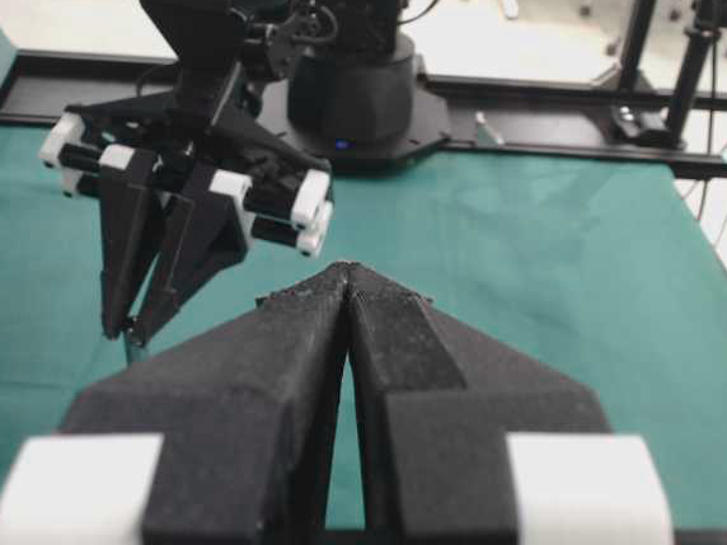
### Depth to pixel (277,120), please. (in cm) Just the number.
76.1

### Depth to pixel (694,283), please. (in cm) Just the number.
62.9

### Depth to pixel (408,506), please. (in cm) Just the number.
5.2

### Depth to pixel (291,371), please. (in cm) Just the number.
6.9

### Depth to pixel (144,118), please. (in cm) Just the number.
36.0

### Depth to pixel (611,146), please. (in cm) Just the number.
81.4

